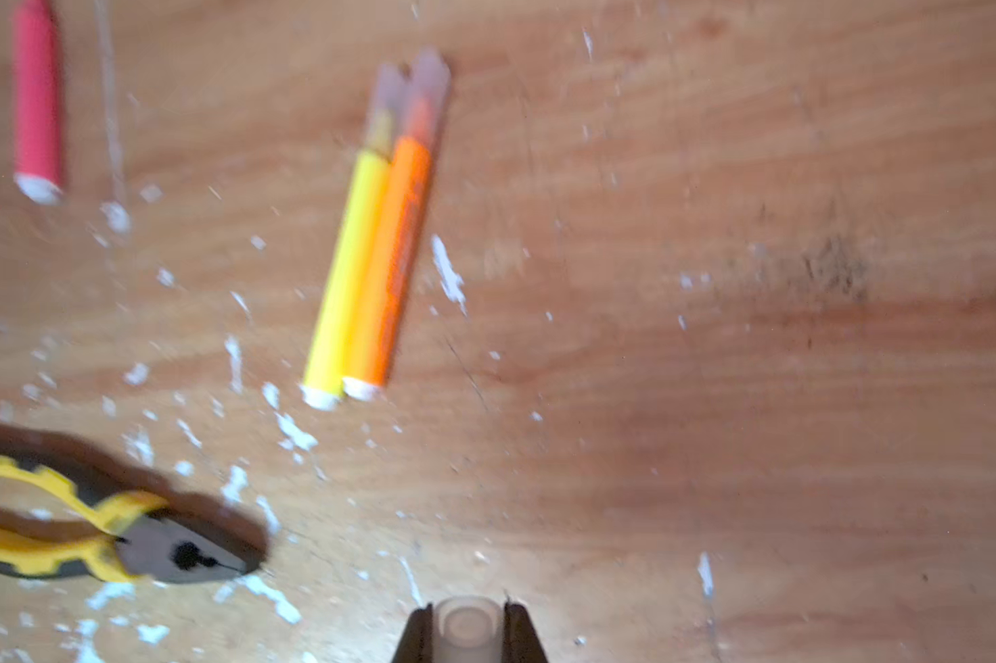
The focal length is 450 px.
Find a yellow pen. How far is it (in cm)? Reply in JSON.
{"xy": [323, 376], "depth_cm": 18.0}
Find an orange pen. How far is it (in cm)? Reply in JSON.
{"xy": [377, 313], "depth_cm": 17.9}
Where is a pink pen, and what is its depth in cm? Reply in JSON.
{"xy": [39, 178], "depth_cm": 22.8}
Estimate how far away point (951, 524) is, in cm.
14.1
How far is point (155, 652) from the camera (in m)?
0.19
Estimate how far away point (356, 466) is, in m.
0.18
